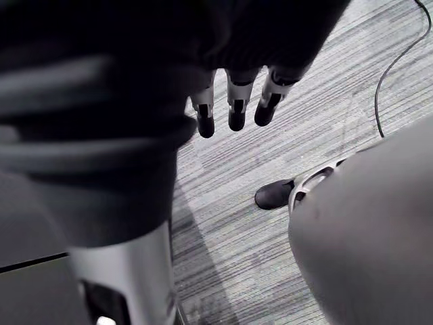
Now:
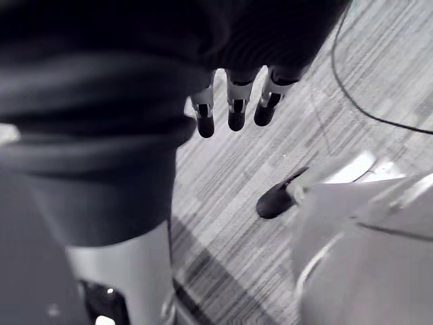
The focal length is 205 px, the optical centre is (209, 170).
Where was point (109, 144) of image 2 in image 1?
on the gripper
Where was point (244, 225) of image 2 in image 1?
[237, 206]
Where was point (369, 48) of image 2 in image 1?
[422, 89]
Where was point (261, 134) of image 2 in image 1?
[288, 128]
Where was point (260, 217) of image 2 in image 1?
[255, 203]
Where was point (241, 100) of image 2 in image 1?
on the gripper
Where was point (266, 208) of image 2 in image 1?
[264, 198]
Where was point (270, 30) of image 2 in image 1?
on the gripper
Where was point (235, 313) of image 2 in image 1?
[196, 281]
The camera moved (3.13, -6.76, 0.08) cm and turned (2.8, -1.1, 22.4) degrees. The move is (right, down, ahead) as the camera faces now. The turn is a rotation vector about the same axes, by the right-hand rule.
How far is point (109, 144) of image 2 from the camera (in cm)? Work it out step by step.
In image 1: it moves with the camera, so can't triangulate
Estimated depth ≈ 5.3 cm
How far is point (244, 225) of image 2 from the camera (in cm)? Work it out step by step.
In image 1: (237, 206)
Lens distortion: small
With the camera's turn undone = (237, 206) rotated by (-2.8, 1.1, -22.4) degrees = (255, 202)
Disparity in y = 202 - 225 = -23 px
Pixels from centre = 202 - 170 = 32 px
Depth = (focal length × move down - pixels from centre × move ahead) / disparity = (205 × (-6.76) - 32 × 0.08) / (-23) = (-1385.8 - 2.56) / (-23) = -1388.36 / (-23) = 60.4 cm
